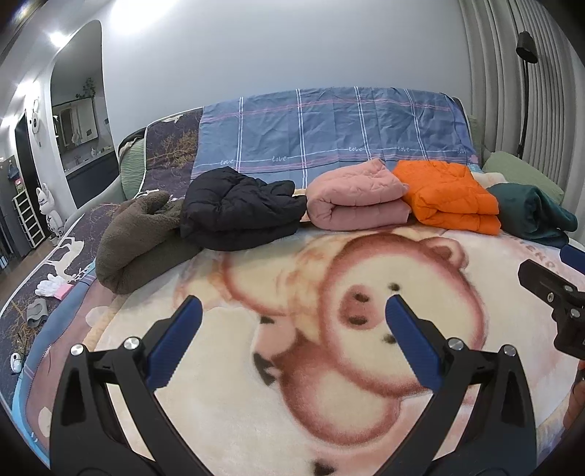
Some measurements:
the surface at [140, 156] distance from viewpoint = 111.4 centimeters
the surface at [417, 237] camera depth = 38.7 centimeters
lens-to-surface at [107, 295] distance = 36.8 centimeters
